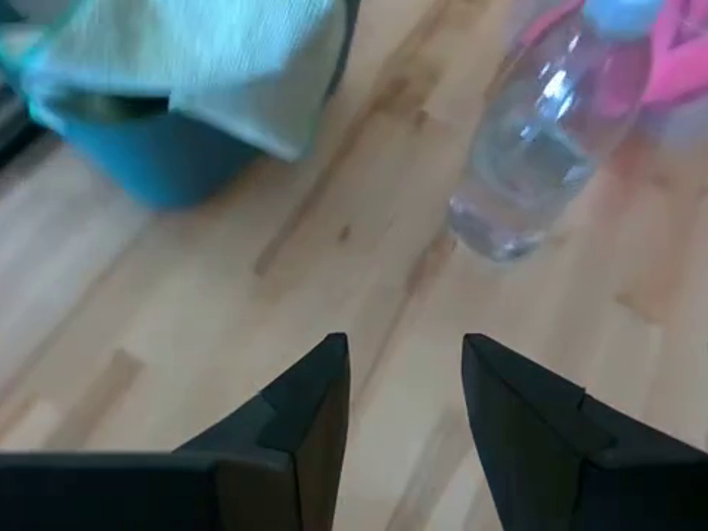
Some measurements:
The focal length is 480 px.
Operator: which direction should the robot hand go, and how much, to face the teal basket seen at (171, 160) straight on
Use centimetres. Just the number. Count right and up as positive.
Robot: [-14.2, +1.5]
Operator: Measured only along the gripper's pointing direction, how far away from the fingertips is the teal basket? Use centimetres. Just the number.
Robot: 23.4
